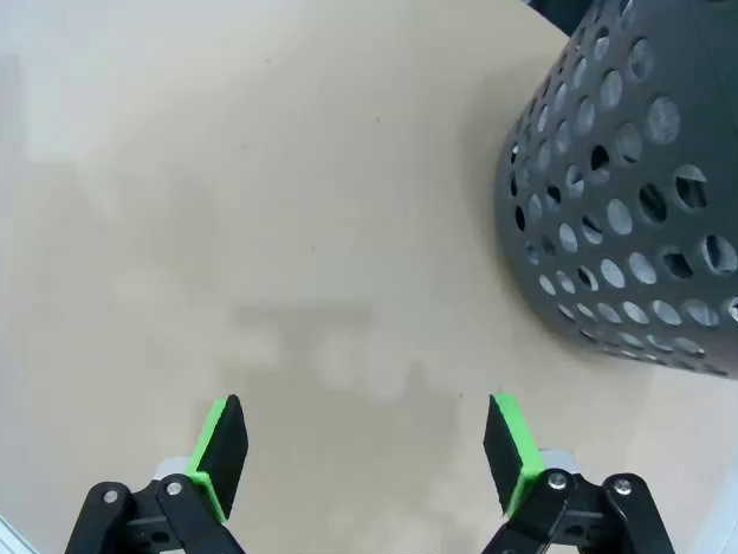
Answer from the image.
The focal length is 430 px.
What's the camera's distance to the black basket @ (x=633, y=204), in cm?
Approximately 14.0 cm

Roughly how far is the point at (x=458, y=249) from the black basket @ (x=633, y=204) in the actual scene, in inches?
Approximately 5.7 in

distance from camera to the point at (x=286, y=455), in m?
Approximately 0.239 m

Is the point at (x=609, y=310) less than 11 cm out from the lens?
No

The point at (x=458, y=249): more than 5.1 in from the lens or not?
Yes

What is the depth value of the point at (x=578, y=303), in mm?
Approximately 214 mm

